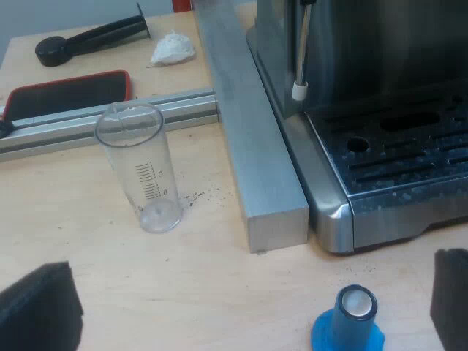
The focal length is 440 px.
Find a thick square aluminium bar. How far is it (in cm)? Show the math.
Position in the image: (252, 131)
Edges: (223, 128), (274, 116)
Apparent span = sqrt((274 - 223)^2 + (128 - 116)^2) = 52 px
True span ≈ 5.1 cm
Depth = focal length * true span / apparent span = 440 * 5.1 / 52 = 43.2 cm
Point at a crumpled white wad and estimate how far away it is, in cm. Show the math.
Position in the image: (174, 47)
Edges: (154, 51), (192, 44)
Apparent span = sqrt((192 - 154)^2 + (51 - 44)^2) = 39 px
True span ≈ 5.2 cm
Depth = focal length * true span / apparent span = 440 * 5.2 / 39 = 58.7 cm
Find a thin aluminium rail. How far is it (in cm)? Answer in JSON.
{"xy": [62, 127], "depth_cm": 48.2}
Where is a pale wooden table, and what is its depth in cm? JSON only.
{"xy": [146, 278], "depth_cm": 37.9}
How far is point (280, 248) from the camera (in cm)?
38.7
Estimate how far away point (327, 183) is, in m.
0.362
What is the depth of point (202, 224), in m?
0.413
